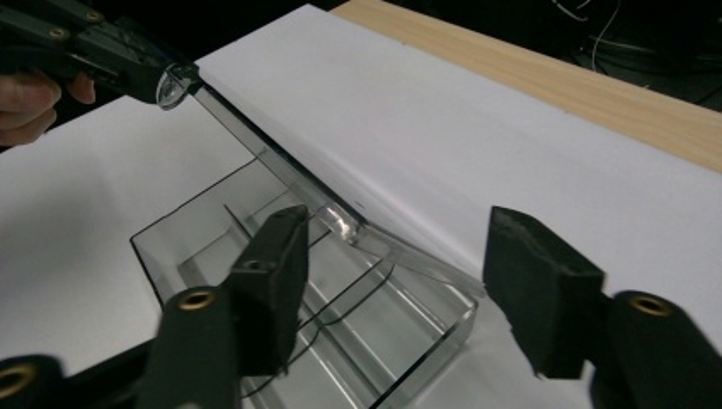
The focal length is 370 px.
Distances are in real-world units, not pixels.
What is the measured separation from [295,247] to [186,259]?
226 mm

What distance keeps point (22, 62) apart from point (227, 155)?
0.623ft

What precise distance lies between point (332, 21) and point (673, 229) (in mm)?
435

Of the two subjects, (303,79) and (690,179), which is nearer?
(690,179)

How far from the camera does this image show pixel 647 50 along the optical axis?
136.6 cm

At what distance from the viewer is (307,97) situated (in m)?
0.391

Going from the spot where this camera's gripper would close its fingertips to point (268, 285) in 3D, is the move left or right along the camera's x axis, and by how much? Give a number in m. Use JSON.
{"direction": "left", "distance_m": 0.026}

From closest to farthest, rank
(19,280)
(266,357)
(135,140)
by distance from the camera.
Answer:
(266,357) < (19,280) < (135,140)

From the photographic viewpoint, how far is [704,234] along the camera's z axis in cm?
22.5

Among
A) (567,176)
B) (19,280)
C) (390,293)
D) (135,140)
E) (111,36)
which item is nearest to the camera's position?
(111,36)

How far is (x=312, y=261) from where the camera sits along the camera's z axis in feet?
0.844

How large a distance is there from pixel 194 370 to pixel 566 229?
0.250 metres

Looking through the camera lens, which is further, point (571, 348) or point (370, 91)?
point (370, 91)

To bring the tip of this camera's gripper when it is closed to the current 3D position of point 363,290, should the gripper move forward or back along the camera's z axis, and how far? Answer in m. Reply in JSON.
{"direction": "forward", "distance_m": 0.116}

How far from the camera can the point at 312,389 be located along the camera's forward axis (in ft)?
0.672

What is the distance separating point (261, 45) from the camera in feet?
1.584

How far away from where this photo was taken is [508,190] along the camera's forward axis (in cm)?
27.2

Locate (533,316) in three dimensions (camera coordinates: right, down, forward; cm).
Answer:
(3.7, 2.4, 7.8)

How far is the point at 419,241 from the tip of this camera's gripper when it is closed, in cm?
14.9

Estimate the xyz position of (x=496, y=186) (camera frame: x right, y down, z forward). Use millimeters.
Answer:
(101, -13, 275)

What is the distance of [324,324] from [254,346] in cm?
15.9

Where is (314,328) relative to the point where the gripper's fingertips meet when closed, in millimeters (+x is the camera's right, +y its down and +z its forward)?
(-37, 68, 111)

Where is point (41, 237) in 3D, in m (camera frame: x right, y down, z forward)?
(-0.280, 0.029, 0.322)

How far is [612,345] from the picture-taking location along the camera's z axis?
62 mm

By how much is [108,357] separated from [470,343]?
0.231 metres

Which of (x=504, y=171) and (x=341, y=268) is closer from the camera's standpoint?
(x=341, y=268)

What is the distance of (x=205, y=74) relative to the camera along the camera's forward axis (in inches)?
18.07
